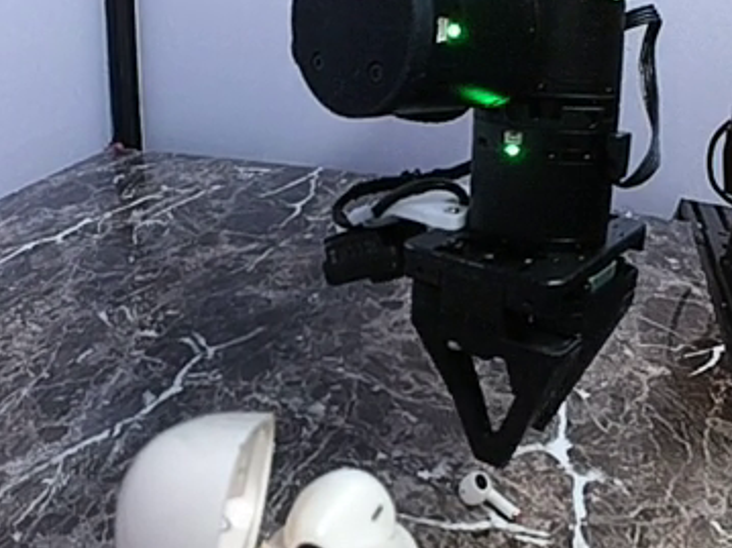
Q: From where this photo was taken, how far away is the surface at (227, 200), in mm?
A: 683
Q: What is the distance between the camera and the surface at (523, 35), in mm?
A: 200
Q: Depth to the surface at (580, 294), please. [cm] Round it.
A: 24
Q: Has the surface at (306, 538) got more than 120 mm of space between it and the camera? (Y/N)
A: N.
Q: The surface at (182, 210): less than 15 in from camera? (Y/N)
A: N.
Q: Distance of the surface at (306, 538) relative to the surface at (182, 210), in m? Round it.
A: 0.60
